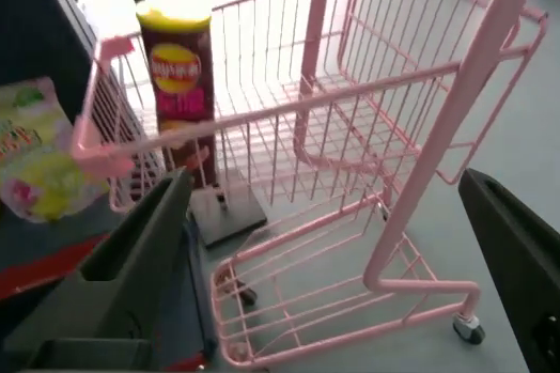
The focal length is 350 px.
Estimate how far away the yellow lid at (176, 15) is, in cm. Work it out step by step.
Actual size ≈ 6.4 cm
Opposite edges: (137, 15), (211, 15)
Size in the image = 211 - 137 = 74 px
Distance from the camera = focal length · actual size / size in the image = 350 · 6.4 / 74 = 30.3 cm
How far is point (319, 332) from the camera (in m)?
0.907
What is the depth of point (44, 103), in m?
0.501
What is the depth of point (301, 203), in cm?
123.1
